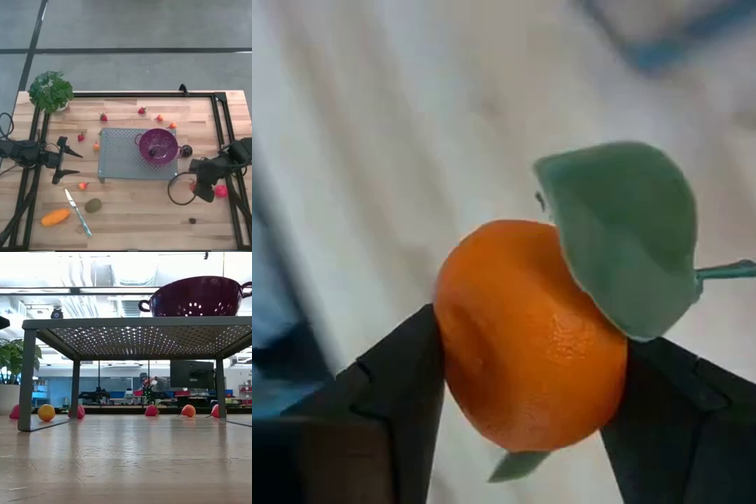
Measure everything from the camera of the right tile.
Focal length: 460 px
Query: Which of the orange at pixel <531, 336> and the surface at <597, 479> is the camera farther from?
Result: the surface at <597, 479>
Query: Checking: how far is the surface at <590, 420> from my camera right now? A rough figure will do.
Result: 8cm
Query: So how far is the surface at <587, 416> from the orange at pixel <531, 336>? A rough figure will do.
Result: 2cm
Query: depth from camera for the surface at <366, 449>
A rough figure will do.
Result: 5cm
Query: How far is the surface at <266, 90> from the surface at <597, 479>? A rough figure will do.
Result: 32cm
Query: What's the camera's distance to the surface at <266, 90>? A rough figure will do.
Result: 30cm
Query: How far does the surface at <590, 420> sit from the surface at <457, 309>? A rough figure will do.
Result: 3cm
